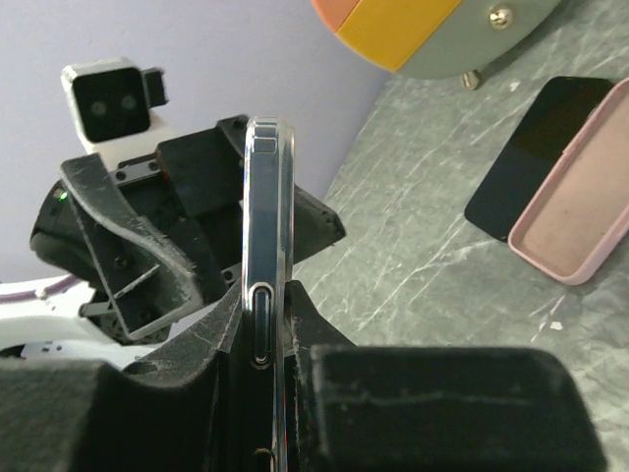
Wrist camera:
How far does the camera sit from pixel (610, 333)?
Looks like 276mm.
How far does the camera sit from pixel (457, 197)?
Looks like 456mm.
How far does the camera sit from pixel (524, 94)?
Looks like 429mm.
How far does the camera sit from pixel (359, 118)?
Looks like 766mm.
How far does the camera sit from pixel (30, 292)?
Looks like 393mm.
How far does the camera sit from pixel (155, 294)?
Looks like 207mm.
